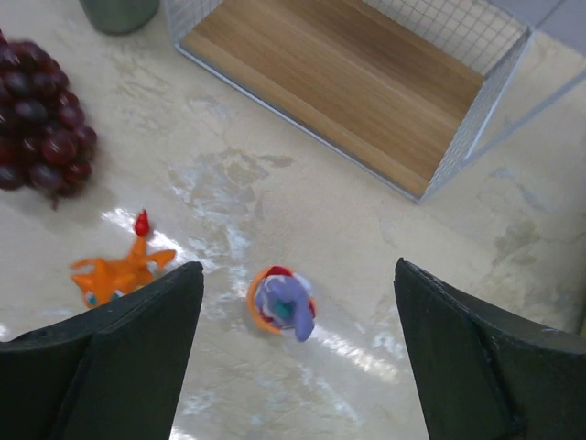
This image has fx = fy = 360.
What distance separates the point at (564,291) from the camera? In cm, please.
36.0 centimetres
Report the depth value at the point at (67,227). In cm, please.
29.7 centimetres
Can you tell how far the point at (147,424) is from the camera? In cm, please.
9.7 centimetres
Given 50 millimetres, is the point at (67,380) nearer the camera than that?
no
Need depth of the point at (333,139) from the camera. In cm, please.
35.5 centimetres
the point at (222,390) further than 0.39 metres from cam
no
